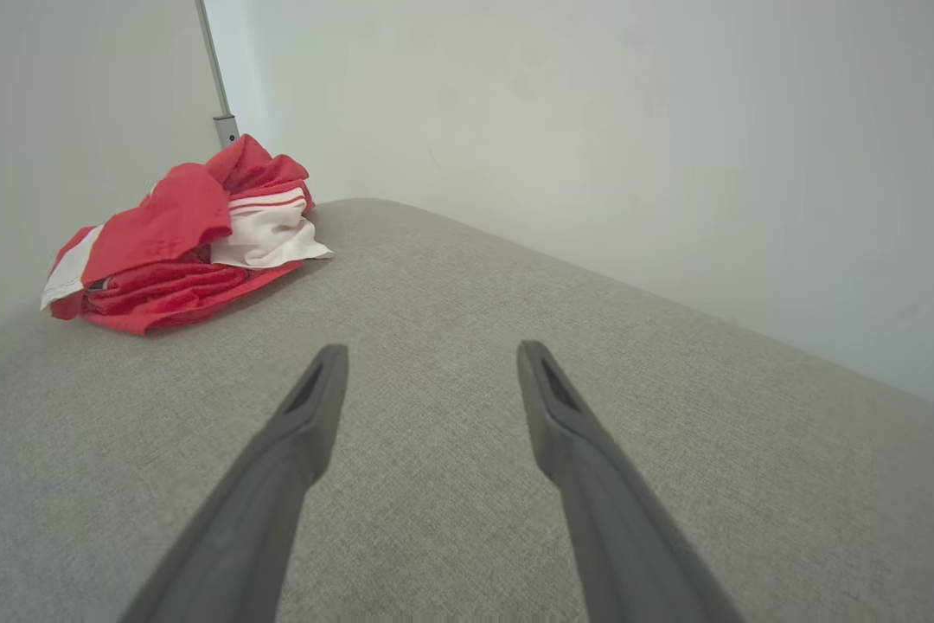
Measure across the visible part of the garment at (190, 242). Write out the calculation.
True size ≈ 21.6 cm
Opposite edges: (52, 312), (304, 185)
Apparent size = √((304 − 52)² + (312 − 185)²) = 282 px
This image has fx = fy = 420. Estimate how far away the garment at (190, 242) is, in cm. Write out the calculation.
Depth = focal length × true size ÷ apparent size = 420 × 21.6 ÷ 282 = 32.2 cm
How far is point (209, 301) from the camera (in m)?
0.320
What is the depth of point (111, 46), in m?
0.710
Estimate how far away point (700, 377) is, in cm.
24.6
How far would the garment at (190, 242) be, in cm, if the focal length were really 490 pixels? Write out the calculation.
Depth = focal length × true size ÷ apparent size = 490 × 21.6 ÷ 282 = 37.5 cm
